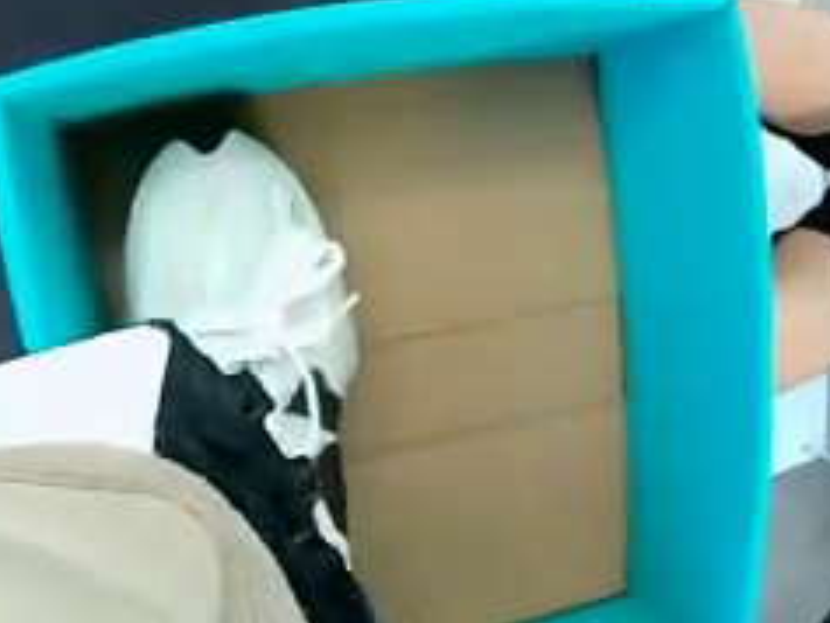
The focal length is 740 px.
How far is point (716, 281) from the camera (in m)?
0.31
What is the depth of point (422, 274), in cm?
39.5
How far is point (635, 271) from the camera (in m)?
0.39
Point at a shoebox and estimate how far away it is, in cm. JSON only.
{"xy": [527, 162], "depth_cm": 38.7}
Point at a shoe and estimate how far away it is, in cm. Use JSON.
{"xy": [232, 257], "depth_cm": 30.8}
